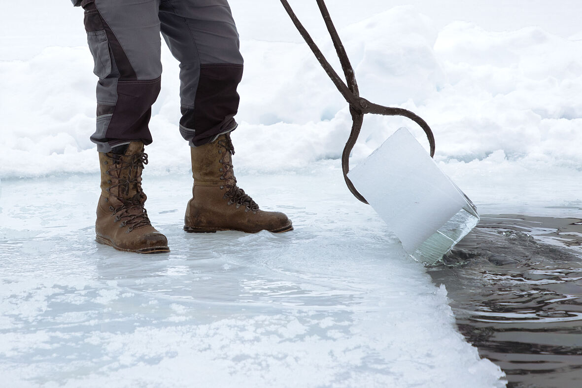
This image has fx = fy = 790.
Of the two, the brown leather boot at (126,204) and the block of ice at (414,196), which is closest to the camera?
the block of ice

The block of ice at (414,196), length end to end?
~0.29 meters

Roughly how long would you say the boot sole at (220,229) is?
~0.32 meters

